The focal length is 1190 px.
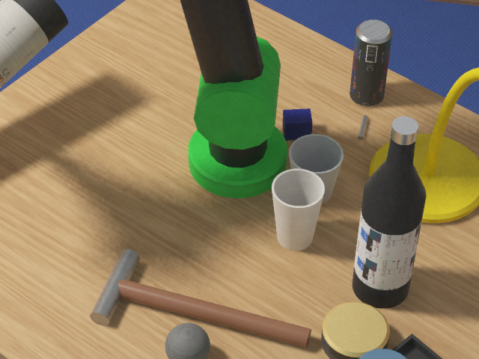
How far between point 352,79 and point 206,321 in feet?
1.548

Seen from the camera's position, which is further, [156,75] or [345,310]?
[156,75]

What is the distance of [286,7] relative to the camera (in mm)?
3124

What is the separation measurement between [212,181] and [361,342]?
0.335 metres

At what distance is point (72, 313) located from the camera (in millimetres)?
1552

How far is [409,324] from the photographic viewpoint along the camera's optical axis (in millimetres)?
1543

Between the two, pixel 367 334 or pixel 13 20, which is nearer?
pixel 367 334

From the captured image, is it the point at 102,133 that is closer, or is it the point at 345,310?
the point at 345,310

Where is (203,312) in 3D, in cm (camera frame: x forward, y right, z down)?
(152.8, -4.6, 17.0)

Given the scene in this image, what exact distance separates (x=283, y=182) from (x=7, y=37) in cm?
42.9

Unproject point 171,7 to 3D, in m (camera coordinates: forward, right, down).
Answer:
(1.975, -0.114, -0.286)

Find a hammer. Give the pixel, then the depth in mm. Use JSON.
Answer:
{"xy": [186, 306], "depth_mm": 1532}

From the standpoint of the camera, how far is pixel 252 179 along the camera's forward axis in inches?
65.64

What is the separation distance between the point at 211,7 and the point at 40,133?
42.4 cm

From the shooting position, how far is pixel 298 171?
1.590 meters

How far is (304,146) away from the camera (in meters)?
1.673

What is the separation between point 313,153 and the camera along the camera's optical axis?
5.530 feet

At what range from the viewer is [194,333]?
1.465 m
